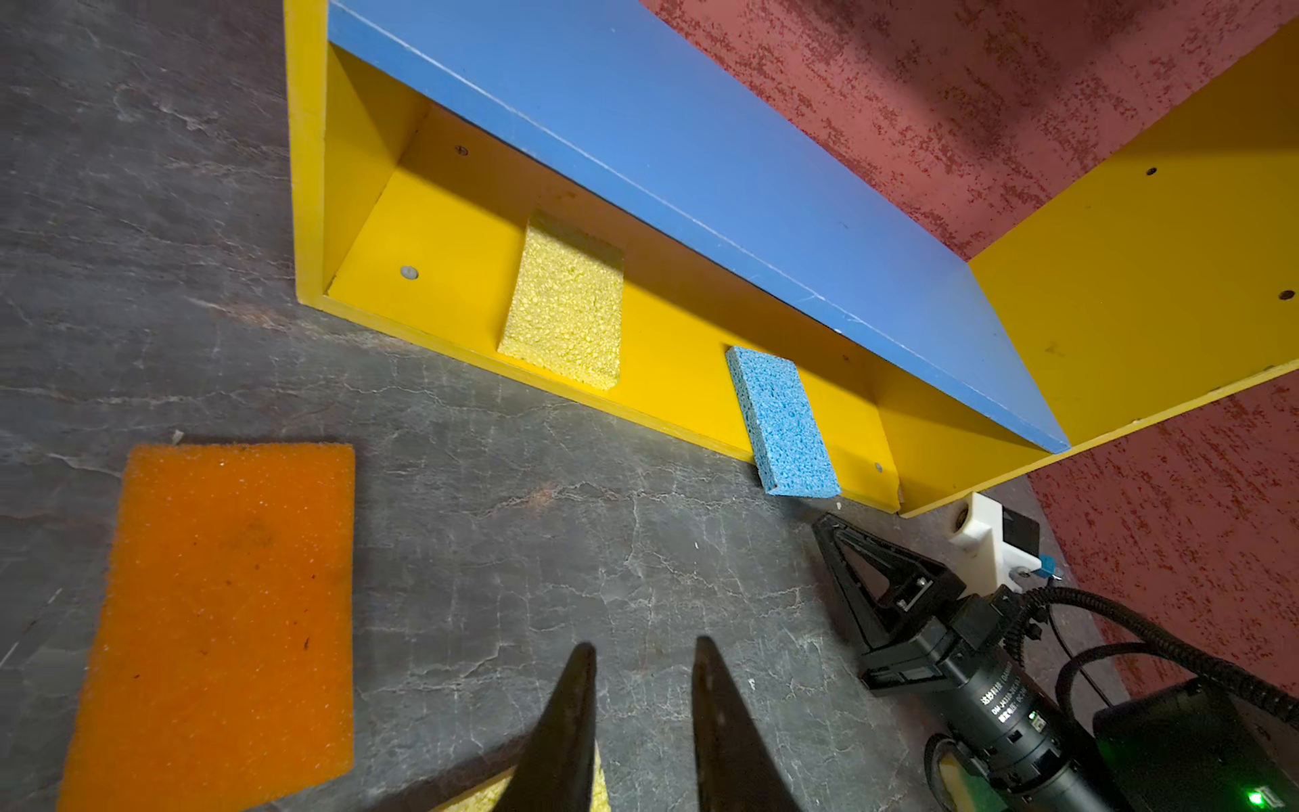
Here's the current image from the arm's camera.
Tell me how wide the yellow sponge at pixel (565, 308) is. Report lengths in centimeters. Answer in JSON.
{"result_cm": 7.4}
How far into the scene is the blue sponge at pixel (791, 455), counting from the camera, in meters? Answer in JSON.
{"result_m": 0.357}
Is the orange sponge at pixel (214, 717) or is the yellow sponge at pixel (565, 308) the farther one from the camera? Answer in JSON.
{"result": "yellow sponge"}
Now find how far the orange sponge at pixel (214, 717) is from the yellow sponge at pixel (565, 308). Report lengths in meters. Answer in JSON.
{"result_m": 0.233}
